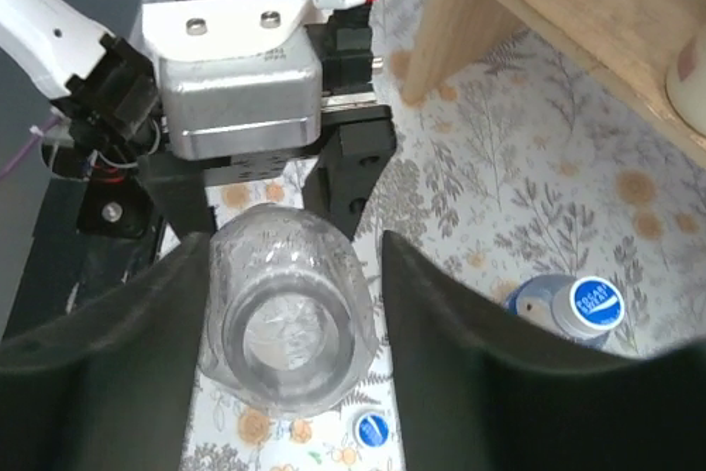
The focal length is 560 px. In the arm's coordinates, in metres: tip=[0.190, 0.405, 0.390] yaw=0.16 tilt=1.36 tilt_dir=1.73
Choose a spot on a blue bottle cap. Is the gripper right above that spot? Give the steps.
Blue bottle cap: pixel (371, 427)
Where the gripper would land: (295, 249)
Offset right in the image ≈ 0.061 m
Offset up in the image ≈ -0.026 m
Image right, in the arm's axes = (cos(yaw), sin(yaw)) = (cos(0.16), sin(0.16)) = (0.987, 0.159)
Image up, in the arm's axes = (-sin(yaw), cos(yaw)) = (-0.159, 0.987)
Move = offset right · image right + offset up · image up = 0.061 · (0.987, 0.159) + (-0.026) · (-0.159, 0.987) = (0.064, -0.016) m
Goal = tip + move = (0.190, 0.405) + (0.064, -0.016) = (0.254, 0.389) m
Distance to move = √(0.064² + (-0.016)²) = 0.066 m
Lined up (within 0.02 m)? 0.066 ≥ 0.02, so no
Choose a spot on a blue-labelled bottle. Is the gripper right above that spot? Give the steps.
Blue-labelled bottle: pixel (579, 309)
Where the gripper would land: (295, 249)
Offset right in the image ≈ 0.151 m
Offset up in the image ≈ 0.020 m (as if seen from straight overhead; perspective puts the point's pixel below the landing spot)
Image right, in the arm's axes = (cos(yaw), sin(yaw)) = (cos(0.16), sin(0.16)) = (0.987, 0.159)
Image up, in the arm's axes = (-sin(yaw), cos(yaw)) = (-0.159, 0.987)
Move = offset right · image right + offset up · image up = 0.151 · (0.987, 0.159) + 0.020 · (-0.159, 0.987) = (0.146, 0.044) m
Goal = tip + move = (0.190, 0.405) + (0.146, 0.044) = (0.336, 0.449) m
Distance to move = √(0.146² + 0.044²) = 0.152 m
Lined up (within 0.02 m)? 0.152 ≥ 0.02, so no
